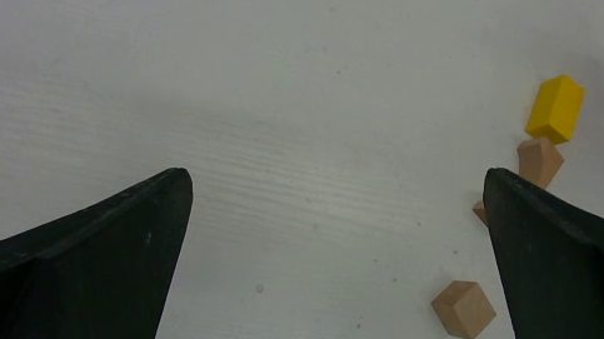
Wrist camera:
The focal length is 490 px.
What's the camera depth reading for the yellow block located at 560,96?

approx. 14.3 inches

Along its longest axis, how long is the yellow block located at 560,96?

approx. 2.0 inches

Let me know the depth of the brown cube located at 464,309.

approx. 11.3 inches

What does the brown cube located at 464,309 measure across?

approx. 1.2 inches

